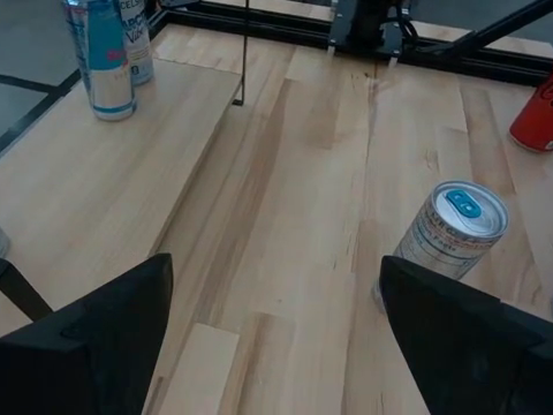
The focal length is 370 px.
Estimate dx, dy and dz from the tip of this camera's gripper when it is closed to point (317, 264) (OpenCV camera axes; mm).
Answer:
(38, 38, 273)

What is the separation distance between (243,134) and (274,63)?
200 mm

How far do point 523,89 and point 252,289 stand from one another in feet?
1.969

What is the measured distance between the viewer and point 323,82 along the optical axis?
24.08 inches

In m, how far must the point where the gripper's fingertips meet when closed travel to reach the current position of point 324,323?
0.252

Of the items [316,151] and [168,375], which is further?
[316,151]

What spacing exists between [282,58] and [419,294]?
629 millimetres

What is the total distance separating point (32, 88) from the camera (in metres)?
2.186

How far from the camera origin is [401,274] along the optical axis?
97 millimetres

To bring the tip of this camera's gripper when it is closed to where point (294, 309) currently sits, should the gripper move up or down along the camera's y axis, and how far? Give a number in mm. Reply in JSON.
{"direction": "down", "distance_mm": 75}

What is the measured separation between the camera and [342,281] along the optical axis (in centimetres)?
37.3

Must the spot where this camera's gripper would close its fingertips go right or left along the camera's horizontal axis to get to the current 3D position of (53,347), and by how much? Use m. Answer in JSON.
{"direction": "left", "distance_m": 0.036}

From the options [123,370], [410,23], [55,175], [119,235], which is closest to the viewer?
[123,370]

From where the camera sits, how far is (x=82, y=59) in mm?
376

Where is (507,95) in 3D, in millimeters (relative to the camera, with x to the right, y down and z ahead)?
(379, -185, 636)

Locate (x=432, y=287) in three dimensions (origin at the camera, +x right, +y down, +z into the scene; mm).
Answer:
(35, 18, 86)

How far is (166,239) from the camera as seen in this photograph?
0.382m

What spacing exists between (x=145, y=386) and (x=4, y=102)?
8.558 feet

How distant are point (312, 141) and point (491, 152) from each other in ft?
0.816

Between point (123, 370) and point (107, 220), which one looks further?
point (107, 220)

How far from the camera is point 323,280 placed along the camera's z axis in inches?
14.64

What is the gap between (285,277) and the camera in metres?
0.370

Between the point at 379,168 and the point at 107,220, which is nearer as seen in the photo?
the point at 107,220

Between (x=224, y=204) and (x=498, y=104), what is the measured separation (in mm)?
483

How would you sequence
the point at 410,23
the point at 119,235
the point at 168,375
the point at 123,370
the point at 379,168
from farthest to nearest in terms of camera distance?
the point at 410,23
the point at 379,168
the point at 119,235
the point at 168,375
the point at 123,370

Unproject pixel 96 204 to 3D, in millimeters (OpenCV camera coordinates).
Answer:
(-173, -3, 346)

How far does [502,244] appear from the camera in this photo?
0.424 meters
